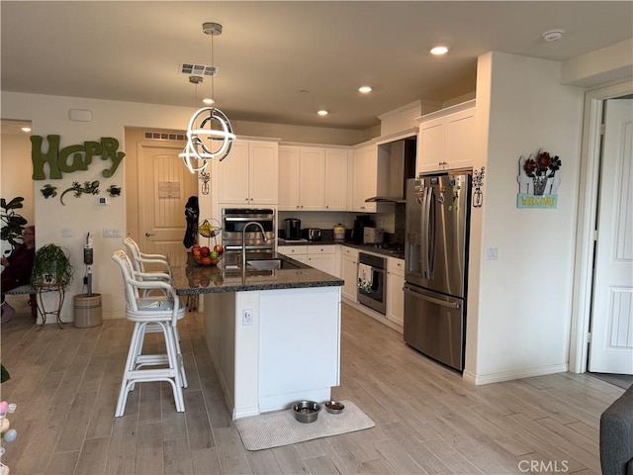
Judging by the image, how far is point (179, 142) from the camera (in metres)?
6.42

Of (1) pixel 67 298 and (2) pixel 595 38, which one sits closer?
(2) pixel 595 38

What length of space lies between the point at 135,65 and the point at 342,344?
3337 mm

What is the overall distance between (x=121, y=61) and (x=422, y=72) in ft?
8.80

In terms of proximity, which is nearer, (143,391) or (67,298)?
(143,391)

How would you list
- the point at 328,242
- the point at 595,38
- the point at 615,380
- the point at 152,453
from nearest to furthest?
1. the point at 152,453
2. the point at 595,38
3. the point at 615,380
4. the point at 328,242

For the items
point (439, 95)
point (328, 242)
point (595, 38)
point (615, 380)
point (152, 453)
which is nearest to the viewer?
point (152, 453)

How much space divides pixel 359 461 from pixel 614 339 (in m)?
2.72

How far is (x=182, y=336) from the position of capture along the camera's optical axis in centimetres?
459

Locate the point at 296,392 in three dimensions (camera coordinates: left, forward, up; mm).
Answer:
(144, 2982, -1098)

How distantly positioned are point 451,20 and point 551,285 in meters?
2.39

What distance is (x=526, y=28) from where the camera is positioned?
9.32 feet

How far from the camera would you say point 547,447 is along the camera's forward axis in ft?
8.36

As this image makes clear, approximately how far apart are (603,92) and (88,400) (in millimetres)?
4726

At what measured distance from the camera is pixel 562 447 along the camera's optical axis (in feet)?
8.38

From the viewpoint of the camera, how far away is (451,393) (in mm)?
3289

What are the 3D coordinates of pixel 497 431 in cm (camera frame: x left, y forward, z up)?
(-117, 272, -126)

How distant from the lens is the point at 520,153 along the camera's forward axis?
11.4 feet

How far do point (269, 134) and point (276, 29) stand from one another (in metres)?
3.47

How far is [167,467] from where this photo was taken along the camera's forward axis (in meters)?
2.30

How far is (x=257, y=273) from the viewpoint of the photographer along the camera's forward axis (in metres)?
3.13

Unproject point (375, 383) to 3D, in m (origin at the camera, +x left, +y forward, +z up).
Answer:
(-0.48, 3.44, -1.19)

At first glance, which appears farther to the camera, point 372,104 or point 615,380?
point 372,104
